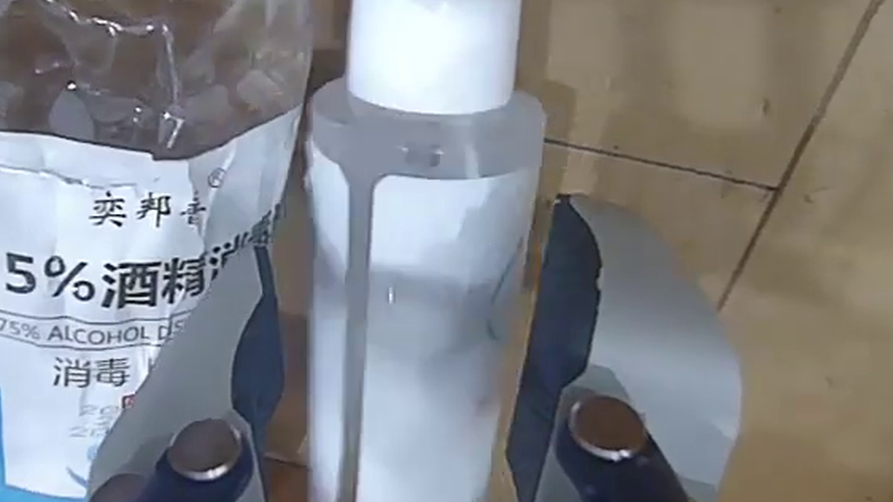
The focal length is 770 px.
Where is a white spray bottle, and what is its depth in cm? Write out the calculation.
Pixel: (421, 151)
Endpoints: (307, 150), (536, 187)
Size in the image = √((536 − 307)² + (187 − 150)²) = 232 px
Actual size ≈ 3.1 cm
Distance from the camera = focal length × actual size ÷ size in the image = 770 × 3.1 ÷ 232 = 10.3 cm
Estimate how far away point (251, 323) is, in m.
0.11
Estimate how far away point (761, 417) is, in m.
0.17
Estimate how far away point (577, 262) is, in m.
0.11
